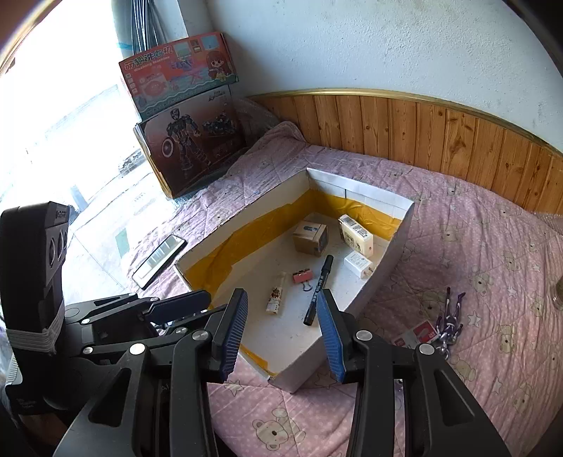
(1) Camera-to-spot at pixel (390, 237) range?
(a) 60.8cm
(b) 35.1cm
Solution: (b)
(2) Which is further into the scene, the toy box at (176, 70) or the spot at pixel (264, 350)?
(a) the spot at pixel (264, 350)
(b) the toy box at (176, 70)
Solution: (b)
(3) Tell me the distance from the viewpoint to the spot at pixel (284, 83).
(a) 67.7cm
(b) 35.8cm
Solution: (a)
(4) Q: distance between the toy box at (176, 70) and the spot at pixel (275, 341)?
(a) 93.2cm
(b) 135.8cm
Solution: (a)
